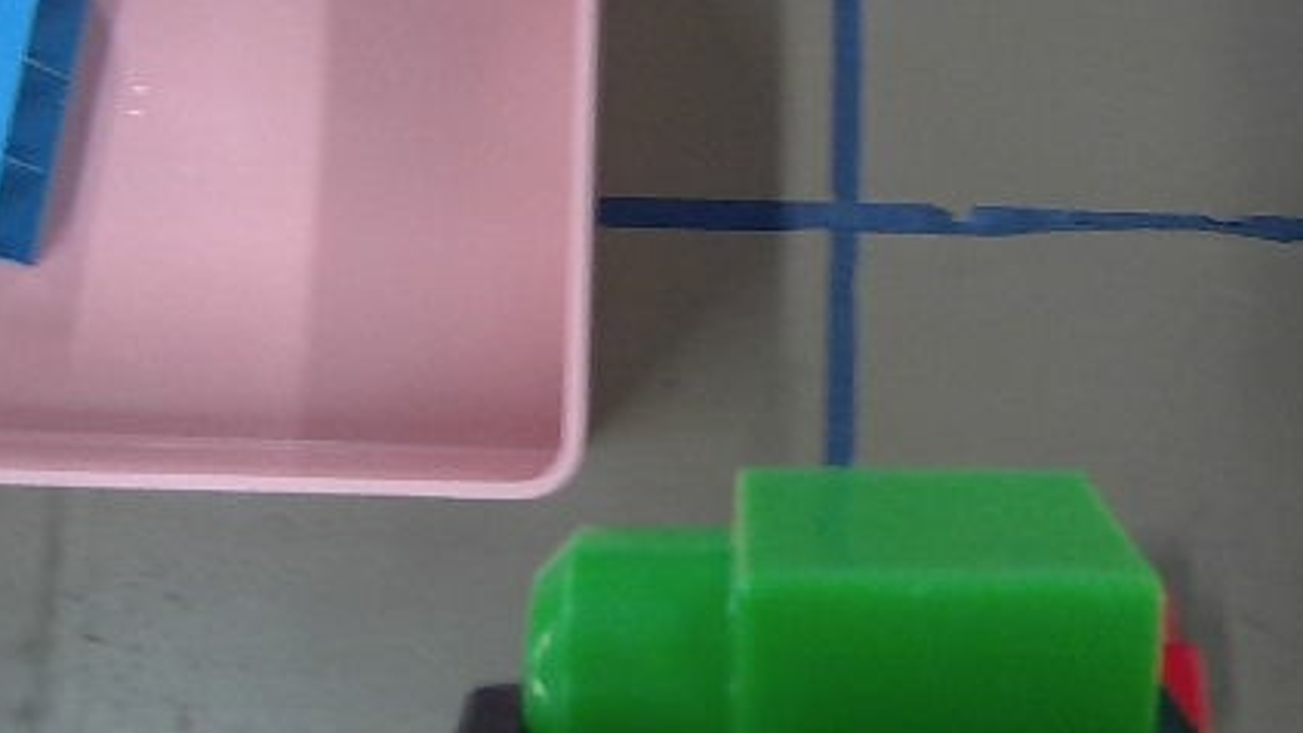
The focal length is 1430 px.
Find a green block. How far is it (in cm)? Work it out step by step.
Position in the image: (901, 672)
Endpoints: (531, 725), (1153, 725)
Apparent size = 1153 - 531 = 622 px
Real size ≈ 5.8 cm
Distance from the camera = focal length · real size / apparent size = 1430 · 5.8 / 622 = 13.3 cm
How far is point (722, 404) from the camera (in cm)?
45.7
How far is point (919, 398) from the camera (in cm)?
45.5
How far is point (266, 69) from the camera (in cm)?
47.4
